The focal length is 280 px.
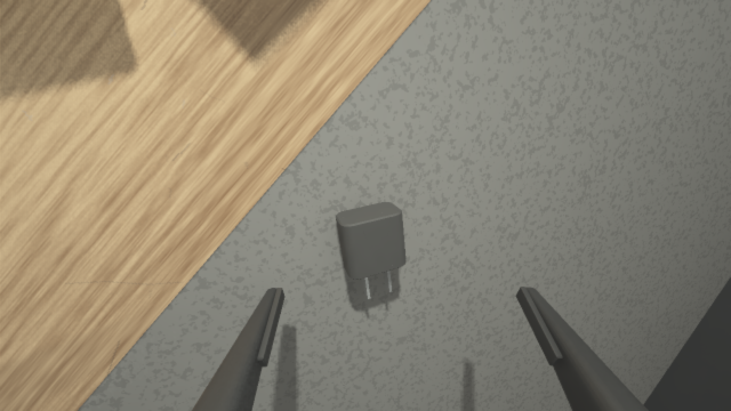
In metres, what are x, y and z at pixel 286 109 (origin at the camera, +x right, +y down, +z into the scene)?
(-0.035, -0.043, 0.126)

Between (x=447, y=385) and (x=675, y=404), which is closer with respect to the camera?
(x=447, y=385)

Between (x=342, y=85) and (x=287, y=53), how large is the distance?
2.6 cm

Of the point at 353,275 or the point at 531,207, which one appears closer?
the point at 353,275

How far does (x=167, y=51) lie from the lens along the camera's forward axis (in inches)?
4.22

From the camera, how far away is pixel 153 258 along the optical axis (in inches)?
5.00

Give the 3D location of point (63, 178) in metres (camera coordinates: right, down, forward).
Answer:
(-0.116, -0.010, 0.109)

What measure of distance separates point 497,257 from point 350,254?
11.4 centimetres

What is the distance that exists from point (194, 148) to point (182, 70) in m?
0.030

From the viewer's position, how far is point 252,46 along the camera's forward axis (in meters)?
0.115

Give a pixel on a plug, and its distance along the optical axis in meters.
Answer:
(371, 241), 0.136 meters

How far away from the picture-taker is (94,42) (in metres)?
0.100

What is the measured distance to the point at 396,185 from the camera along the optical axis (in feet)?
0.506

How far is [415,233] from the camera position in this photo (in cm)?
16.7

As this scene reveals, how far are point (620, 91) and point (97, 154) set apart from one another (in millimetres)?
284

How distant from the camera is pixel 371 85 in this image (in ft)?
0.441

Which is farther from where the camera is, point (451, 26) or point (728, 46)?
point (728, 46)

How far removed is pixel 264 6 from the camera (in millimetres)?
112
